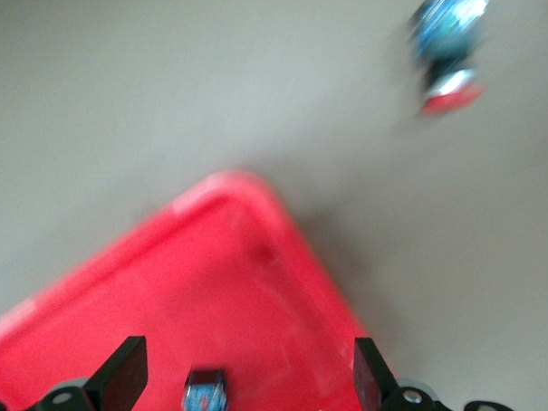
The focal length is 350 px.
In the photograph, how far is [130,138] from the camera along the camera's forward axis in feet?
0.920

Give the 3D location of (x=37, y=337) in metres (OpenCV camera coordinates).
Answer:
(-0.210, 0.117, 0.307)

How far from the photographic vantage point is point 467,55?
0.274m

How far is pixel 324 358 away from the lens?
32.2 centimetres

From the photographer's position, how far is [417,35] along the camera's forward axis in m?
0.273

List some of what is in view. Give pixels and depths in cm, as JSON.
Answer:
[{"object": "blue toy car", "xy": [204, 398], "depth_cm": 29.2}, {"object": "tray", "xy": [162, 290], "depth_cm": 30.3}]

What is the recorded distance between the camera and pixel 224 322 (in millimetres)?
312

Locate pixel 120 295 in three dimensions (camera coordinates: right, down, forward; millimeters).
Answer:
(-134, 79, 303)

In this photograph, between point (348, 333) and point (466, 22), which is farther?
point (348, 333)

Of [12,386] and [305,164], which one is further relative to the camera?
[12,386]

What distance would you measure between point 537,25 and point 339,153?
181 mm

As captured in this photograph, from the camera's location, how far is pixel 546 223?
12.09 inches

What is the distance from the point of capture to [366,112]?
0.929ft

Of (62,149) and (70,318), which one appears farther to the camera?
(70,318)

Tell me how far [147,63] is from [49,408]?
0.796ft

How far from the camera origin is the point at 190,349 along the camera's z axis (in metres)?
0.316

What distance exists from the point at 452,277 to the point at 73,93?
35.4cm

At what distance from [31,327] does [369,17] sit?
0.378 meters
